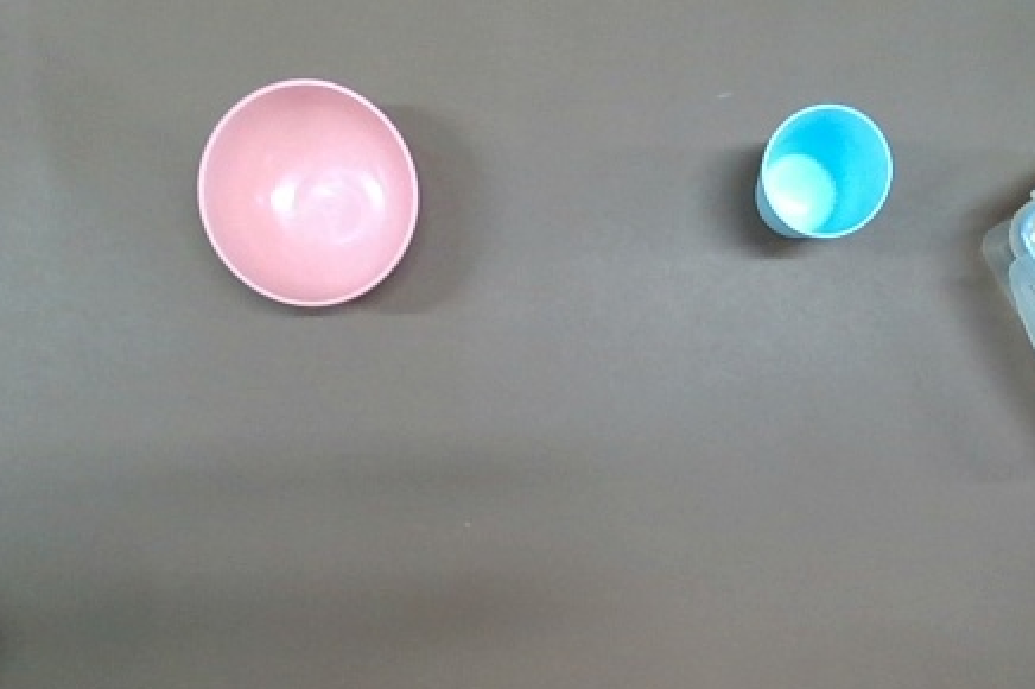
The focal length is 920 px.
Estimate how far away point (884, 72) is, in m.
0.609
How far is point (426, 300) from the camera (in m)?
0.622
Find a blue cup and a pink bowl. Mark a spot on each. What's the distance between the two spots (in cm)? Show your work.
Blue cup: at (827, 165), depth ≈ 60.6 cm
Pink bowl: at (309, 177), depth ≈ 59.4 cm
Difference in the image plane ≈ 33.9 cm
Depth difference = 60.6 - 59.4 = 1.2 cm
Straight-line distance = sqrt(difference in the image plane^2 + depth difference^2) = sqrt(33.9^2 + 1.2^2) = 33.9 cm
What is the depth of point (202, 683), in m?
0.655
